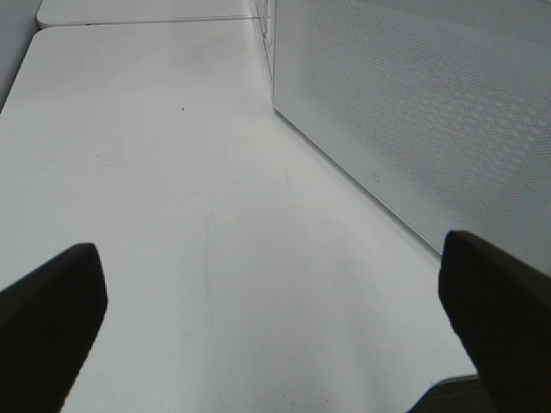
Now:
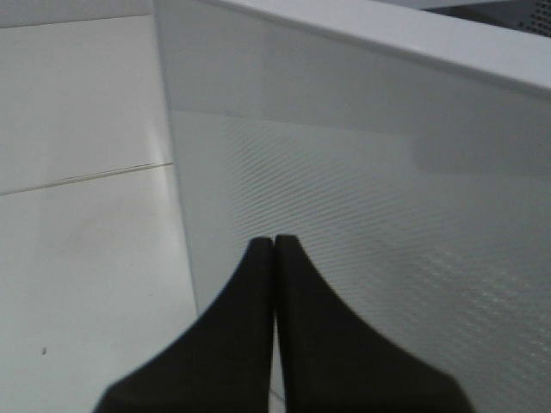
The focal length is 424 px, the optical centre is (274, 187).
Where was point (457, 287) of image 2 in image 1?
[402, 40]
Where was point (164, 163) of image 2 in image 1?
[251, 17]
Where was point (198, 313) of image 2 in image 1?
[272, 104]
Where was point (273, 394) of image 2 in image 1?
[311, 147]
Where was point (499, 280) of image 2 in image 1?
[416, 33]
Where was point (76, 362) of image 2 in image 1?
[201, 117]
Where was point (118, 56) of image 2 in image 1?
out of view
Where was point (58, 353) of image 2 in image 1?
[190, 112]
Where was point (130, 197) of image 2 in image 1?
[228, 36]
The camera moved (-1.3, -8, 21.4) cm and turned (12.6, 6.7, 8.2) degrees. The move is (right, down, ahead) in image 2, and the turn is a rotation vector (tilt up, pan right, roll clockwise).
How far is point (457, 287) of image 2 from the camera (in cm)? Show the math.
Match in image 1: (402, 40)
Lens distortion: small
Without the rotation = (402, 40) rotated by (-12.6, -6.7, -8.2) degrees = (330, 129)
Parallax in y = 129 - 287 = -158 px
Pixels from centre = 129 - 187 = -58 px
Depth = (focal length * move down - pixels from centre * move ahead) / parallax = (424 * (-8) - (-58) * 21.4) / (-158) = (-3392 - (-1241.2)) / (-158) = -2150.8 / (-158) = 13.6 cm
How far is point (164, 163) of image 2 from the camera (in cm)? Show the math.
Match in image 1: (251, 17)
Lens distortion: small
Without the rotation = (251, 17) rotated by (-12.6, -6.7, -8.2) degrees = (187, 124)
Parallax in y = 124 - 163 = -39 px
Pixels from centre = 124 - 187 = -63 px
Depth = (focal length * move down - pixels from centre * move ahead) / parallax = (424 * (-8) - (-63) * 21.4) / (-39) = (-3392 - (-1348.2)) / (-39) = -2043.8 / (-39) = 52.4 cm
